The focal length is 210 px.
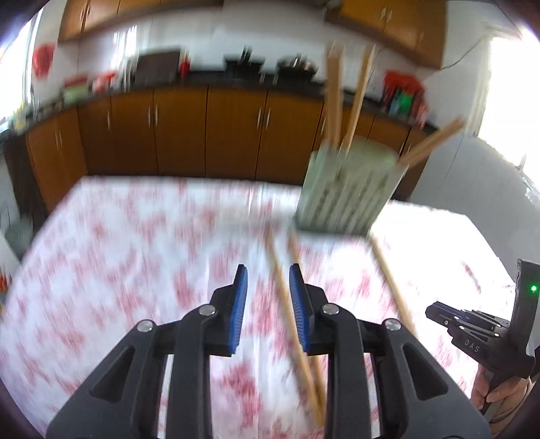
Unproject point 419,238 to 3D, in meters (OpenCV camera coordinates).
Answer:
(0.329, 0.039, 0.364)

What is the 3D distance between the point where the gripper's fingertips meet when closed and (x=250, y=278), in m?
0.12

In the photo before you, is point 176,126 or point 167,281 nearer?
point 167,281

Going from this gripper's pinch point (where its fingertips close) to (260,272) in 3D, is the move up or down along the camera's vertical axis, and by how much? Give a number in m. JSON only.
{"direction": "down", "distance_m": 0.030}

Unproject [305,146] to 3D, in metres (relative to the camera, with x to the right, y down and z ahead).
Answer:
(0.257, -0.518, 1.373)

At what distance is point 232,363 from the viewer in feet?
0.53

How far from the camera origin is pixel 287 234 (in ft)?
1.02

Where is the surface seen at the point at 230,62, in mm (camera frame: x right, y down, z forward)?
(-267, -1085, 1106)

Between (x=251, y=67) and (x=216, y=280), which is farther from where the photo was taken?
(x=251, y=67)

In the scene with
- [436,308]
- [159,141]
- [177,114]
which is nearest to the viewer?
[436,308]

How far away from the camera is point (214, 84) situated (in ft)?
3.42

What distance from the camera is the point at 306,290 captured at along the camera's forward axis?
0.299 feet

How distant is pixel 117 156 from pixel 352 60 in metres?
2.18

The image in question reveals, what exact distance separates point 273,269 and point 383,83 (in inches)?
85.55

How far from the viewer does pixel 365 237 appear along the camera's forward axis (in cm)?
32.5

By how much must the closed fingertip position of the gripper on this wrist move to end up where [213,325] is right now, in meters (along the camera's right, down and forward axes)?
(-0.021, 0.006, -0.060)

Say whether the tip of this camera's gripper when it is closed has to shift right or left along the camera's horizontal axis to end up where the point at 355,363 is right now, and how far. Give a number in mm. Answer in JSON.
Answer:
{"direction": "right", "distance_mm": 27}

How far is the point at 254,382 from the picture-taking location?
0.490 feet

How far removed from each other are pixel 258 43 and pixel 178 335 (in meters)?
1.93

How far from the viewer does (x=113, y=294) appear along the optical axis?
183mm

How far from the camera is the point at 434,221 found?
1.427 feet

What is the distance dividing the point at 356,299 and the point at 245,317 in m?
0.14

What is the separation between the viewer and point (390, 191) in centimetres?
25.7

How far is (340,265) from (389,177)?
14.2 centimetres

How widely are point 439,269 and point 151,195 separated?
1.860 ft

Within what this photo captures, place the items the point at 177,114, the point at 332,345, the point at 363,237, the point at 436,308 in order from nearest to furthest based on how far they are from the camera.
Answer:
the point at 332,345
the point at 436,308
the point at 363,237
the point at 177,114
